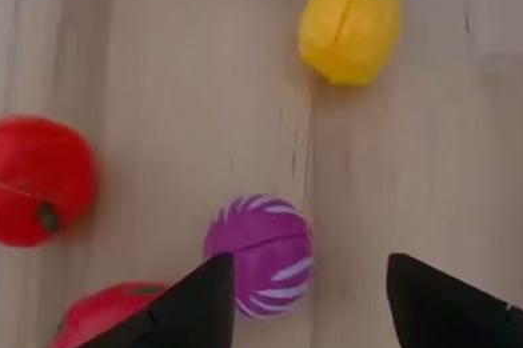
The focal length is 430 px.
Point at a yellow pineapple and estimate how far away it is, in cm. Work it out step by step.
Location: (351, 22)
Opposite edges: (299, 22), (400, 22)
Apparent span = 400 - 299 = 101 px
Physical span ~ 4.7 cm
Depth = focal length * physical span / apparent span = 430 * 4.7 / 101 = 20.0 cm
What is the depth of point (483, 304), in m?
0.076
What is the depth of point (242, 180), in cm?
22.8
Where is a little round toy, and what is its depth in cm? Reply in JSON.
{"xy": [259, 252], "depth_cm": 18.0}
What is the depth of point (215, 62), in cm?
23.4
